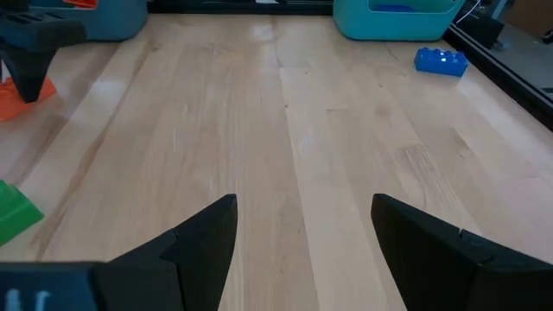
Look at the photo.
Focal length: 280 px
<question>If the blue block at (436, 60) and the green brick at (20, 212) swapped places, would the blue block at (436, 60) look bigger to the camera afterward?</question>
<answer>yes</answer>
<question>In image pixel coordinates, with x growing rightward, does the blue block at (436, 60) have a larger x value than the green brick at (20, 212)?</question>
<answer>yes</answer>
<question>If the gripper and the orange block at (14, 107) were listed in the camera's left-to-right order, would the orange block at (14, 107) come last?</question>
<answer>no</answer>
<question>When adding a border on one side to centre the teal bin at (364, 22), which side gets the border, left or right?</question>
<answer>right</answer>
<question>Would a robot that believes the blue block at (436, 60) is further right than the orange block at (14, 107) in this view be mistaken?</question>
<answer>no</answer>
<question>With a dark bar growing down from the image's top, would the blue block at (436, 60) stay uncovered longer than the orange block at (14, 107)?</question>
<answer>no</answer>
